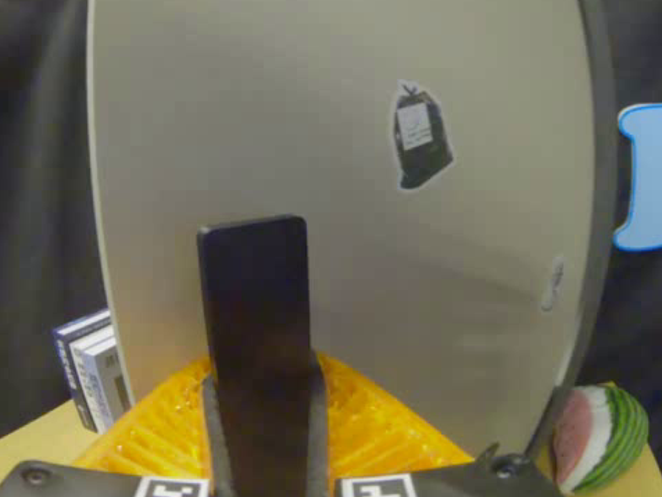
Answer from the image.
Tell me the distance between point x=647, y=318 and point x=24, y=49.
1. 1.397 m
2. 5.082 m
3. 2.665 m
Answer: 1
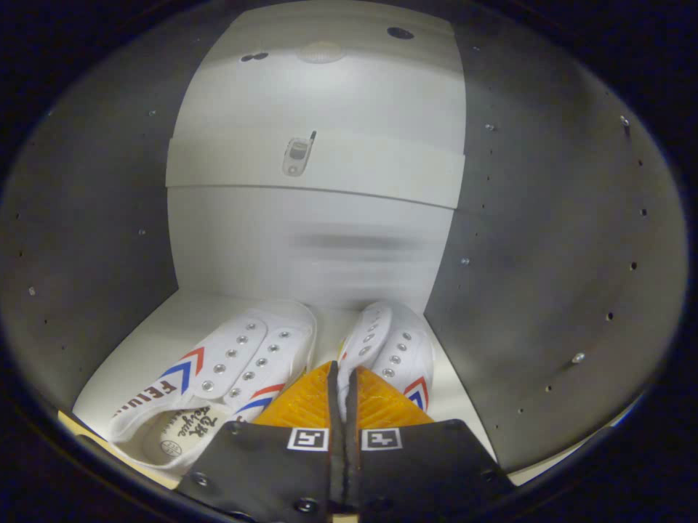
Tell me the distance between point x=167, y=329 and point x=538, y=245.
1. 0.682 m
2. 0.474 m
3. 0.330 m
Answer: 3
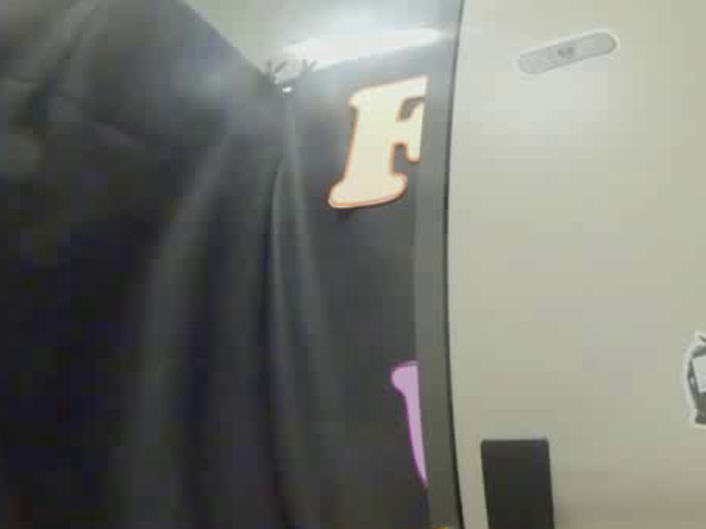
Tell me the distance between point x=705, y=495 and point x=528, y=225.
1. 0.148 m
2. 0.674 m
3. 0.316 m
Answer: 1
